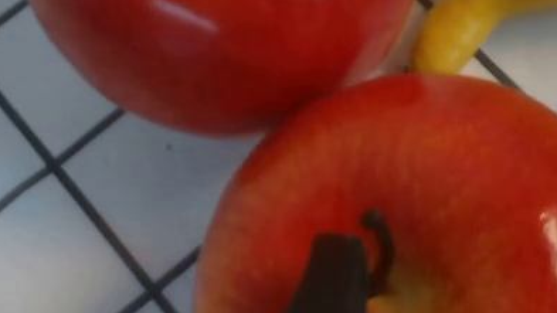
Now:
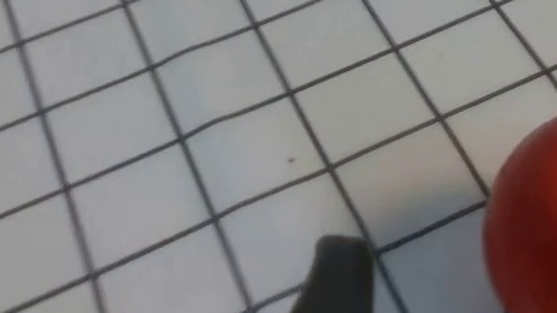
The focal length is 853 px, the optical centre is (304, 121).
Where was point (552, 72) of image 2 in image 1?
out of view
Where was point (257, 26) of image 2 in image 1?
out of view
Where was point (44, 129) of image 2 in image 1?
out of view
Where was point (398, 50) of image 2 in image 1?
out of view
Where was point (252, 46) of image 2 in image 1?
out of view
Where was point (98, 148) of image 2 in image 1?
out of view
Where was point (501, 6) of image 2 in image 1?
out of view
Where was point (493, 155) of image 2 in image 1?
out of view
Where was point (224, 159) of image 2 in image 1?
out of view
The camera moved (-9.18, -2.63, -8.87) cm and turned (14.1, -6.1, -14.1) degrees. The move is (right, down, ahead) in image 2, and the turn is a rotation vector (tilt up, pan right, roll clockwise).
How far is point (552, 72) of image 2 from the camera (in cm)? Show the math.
Match in image 1: out of view, so can't triangulate
Depth ≈ 33.9 cm
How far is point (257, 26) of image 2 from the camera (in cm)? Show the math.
Match in image 1: out of view, so can't triangulate
Depth ≈ 37.1 cm
